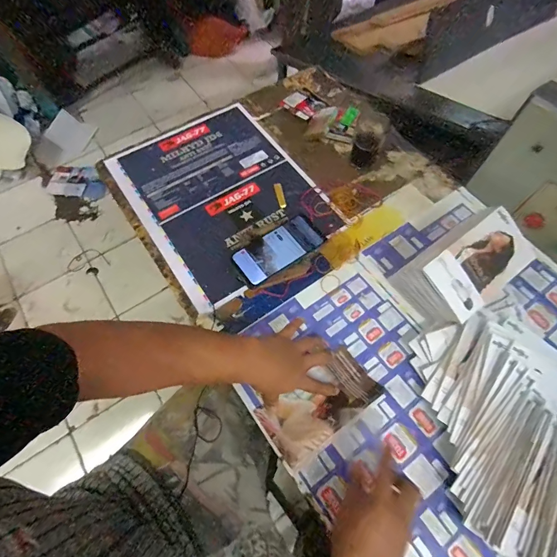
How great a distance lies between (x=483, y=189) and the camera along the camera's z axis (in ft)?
2.344

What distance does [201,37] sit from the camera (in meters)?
2.002

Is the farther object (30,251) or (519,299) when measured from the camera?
(30,251)

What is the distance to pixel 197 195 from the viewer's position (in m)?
0.688

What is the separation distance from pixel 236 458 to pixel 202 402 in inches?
3.74

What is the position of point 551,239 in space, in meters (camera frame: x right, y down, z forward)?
(0.531, -0.076, 0.679)

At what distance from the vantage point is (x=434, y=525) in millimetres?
460

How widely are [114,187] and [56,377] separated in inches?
18.83

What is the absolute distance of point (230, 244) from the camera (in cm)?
64.2

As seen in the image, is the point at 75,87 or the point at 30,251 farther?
the point at 75,87

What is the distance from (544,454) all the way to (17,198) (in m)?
2.042

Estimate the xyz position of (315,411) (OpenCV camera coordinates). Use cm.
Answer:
(5.6, 19.8, 51.2)

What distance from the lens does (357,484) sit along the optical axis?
1.410 ft

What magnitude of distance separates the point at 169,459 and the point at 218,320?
21.2 centimetres

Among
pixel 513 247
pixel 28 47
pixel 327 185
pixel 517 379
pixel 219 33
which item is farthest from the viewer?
pixel 219 33

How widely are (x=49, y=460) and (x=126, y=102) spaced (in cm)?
164.2

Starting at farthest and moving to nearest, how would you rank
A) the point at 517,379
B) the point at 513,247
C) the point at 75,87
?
the point at 75,87 → the point at 513,247 → the point at 517,379

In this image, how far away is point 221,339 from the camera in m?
0.427

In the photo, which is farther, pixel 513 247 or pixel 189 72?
pixel 189 72

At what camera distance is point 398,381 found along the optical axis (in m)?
0.544

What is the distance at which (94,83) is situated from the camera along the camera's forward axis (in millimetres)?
1841

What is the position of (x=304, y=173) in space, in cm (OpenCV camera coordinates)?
(5.5, -22.2, 72.6)

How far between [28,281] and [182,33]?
1638 millimetres
